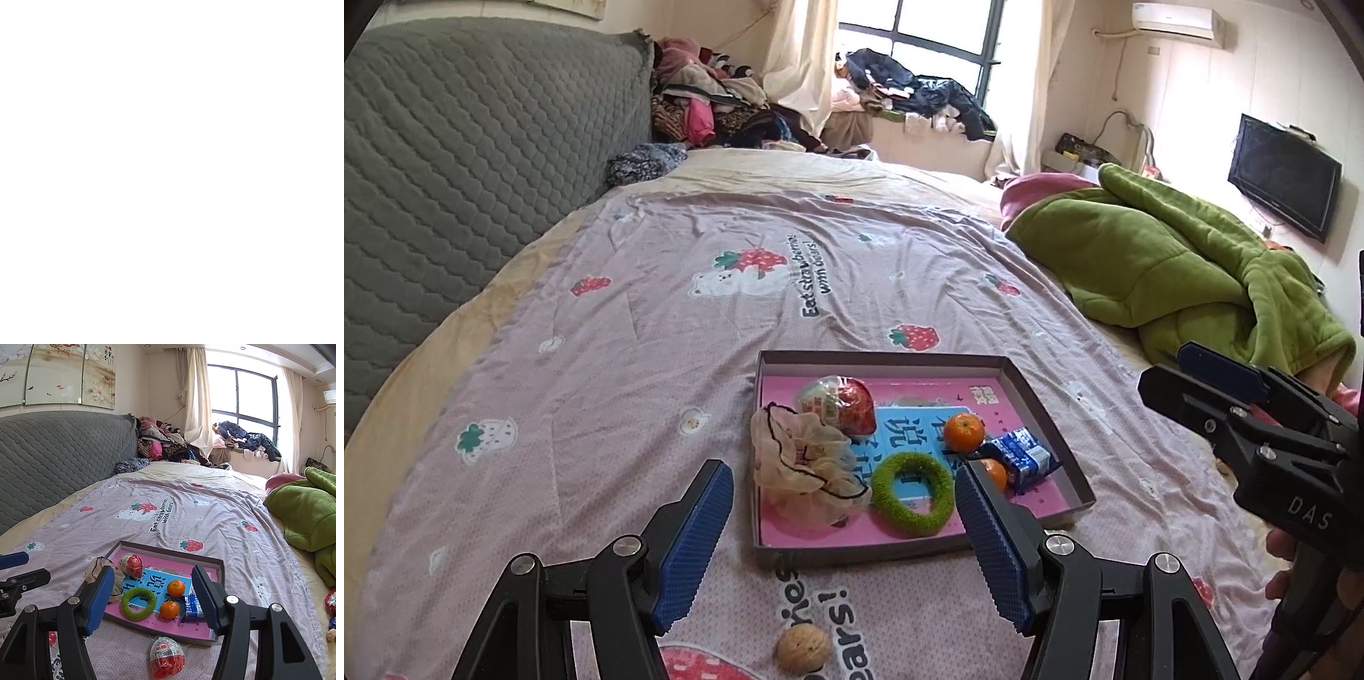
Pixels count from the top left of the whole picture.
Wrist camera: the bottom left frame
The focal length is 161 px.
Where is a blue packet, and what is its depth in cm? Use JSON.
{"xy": [191, 608], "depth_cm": 27.3}
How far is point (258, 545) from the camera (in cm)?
46.0
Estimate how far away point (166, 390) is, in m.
1.974
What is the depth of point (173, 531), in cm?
54.7
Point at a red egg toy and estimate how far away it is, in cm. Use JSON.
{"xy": [132, 565], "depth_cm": 36.0}
